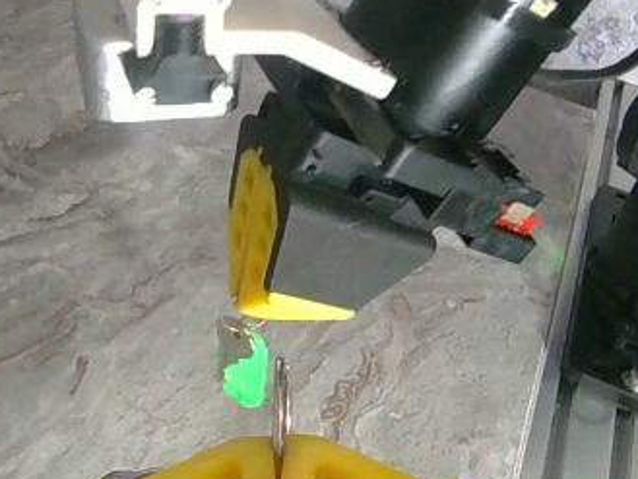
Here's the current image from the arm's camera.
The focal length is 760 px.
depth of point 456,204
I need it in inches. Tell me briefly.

Point 456,204 is at a depth of 8.0 in.

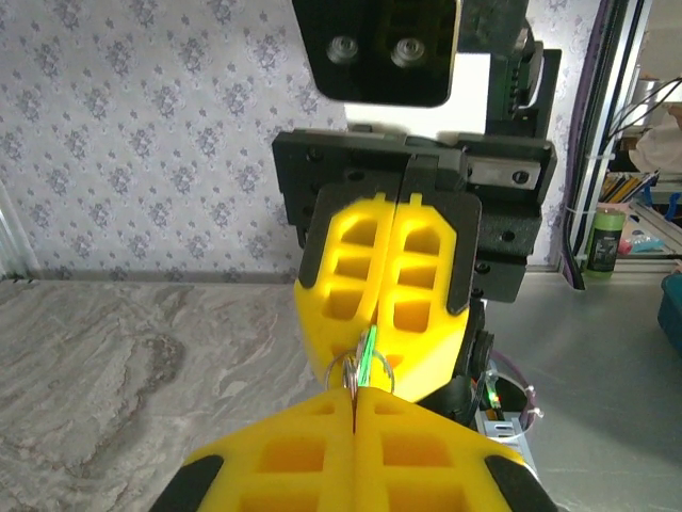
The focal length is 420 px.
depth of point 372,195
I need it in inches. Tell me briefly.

Point 372,195 is at a depth of 5.4 in.

